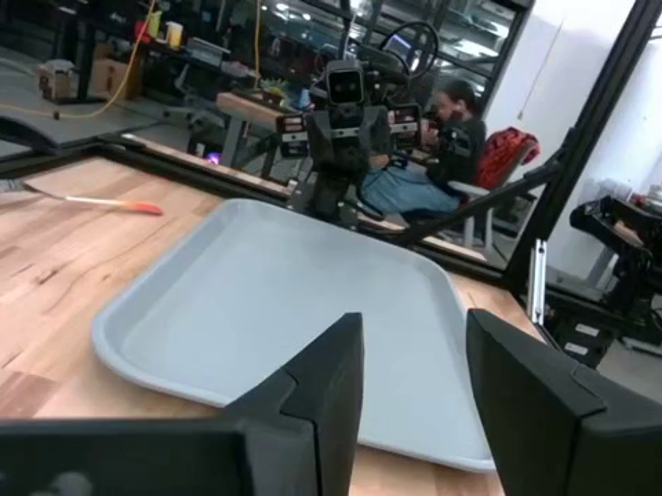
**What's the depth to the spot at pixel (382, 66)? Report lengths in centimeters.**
It's 61.2 cm away.

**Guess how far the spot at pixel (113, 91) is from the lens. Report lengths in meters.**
Roughly 4.393 m.

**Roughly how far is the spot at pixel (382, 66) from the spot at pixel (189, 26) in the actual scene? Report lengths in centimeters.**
Around 407.8 cm, point to point.

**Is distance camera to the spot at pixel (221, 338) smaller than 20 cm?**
No

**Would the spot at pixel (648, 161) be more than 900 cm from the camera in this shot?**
No

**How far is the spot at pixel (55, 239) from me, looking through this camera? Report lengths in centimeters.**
46.8 cm, roughly.

